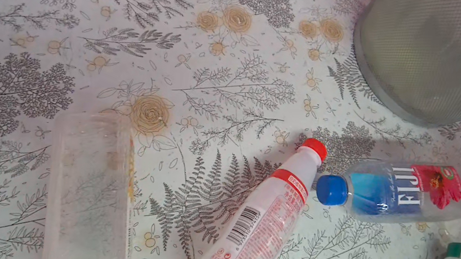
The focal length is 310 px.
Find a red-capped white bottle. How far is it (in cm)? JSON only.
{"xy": [260, 232], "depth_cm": 27.0}
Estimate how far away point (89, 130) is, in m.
0.309
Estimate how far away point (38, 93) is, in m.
0.307
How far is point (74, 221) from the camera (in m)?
0.280
